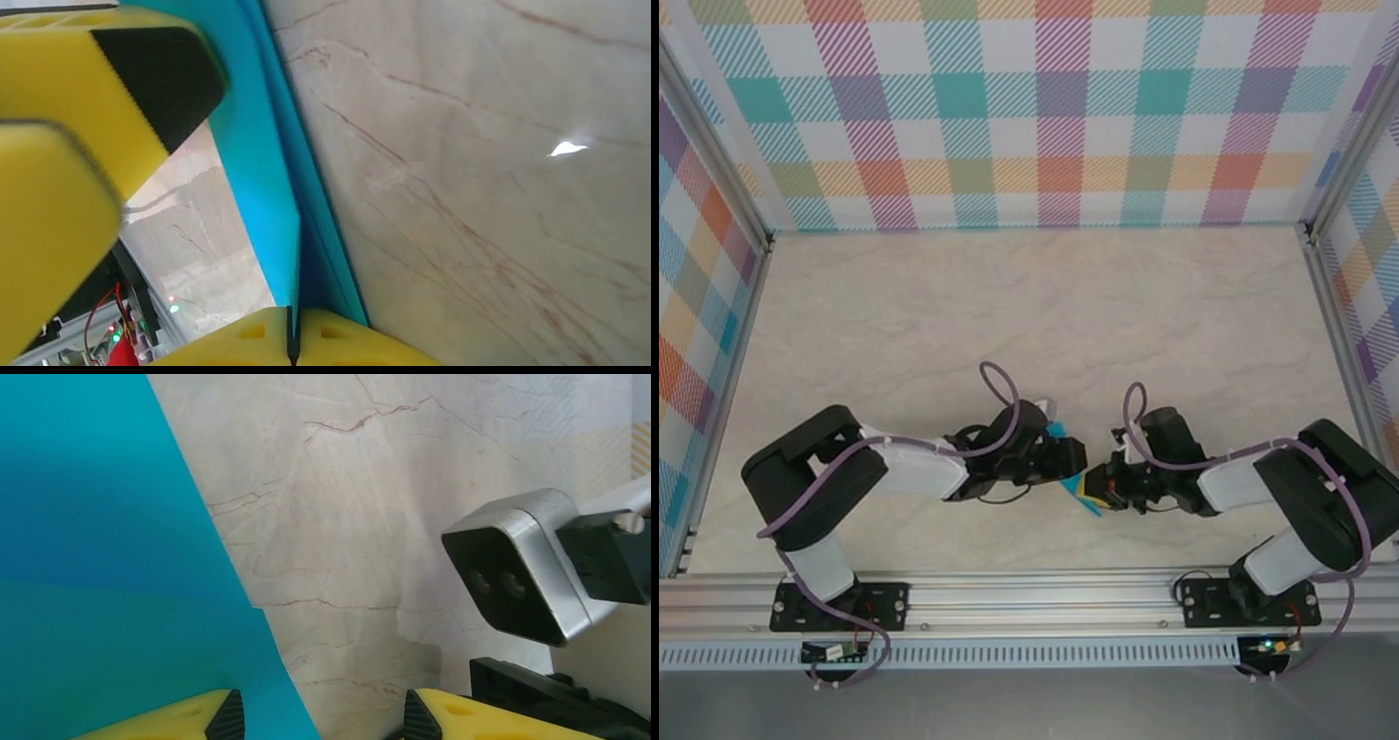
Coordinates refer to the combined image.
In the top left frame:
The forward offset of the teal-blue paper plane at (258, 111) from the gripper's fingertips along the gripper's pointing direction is 0.012 metres.
